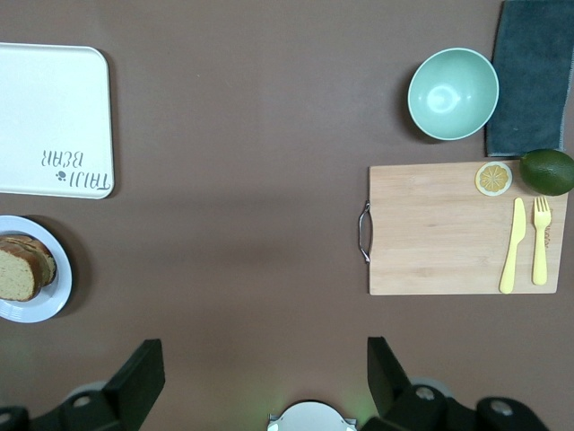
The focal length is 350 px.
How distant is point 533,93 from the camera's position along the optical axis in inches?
21.90

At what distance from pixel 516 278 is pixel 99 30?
852 mm

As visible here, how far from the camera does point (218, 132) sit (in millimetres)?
613

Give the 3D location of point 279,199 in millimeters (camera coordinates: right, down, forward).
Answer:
(-17, -31, 629)

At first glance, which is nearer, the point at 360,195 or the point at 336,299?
the point at 360,195

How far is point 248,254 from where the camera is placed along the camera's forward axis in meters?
0.655

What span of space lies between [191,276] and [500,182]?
57.9 centimetres

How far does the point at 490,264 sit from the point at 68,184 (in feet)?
2.594

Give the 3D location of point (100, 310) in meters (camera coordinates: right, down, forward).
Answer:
(-0.388, 0.192, 0.708)

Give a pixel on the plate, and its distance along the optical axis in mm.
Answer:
[45, 305], 685 mm

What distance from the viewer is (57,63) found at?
610mm

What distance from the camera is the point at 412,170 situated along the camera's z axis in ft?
1.942

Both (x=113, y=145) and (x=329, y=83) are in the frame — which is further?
(x=113, y=145)

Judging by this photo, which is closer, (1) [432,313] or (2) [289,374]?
(1) [432,313]

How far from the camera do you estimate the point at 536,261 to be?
60.2cm

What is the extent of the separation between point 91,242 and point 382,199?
0.564m

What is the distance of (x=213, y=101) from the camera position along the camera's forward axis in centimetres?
60.3

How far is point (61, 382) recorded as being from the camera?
2.467ft
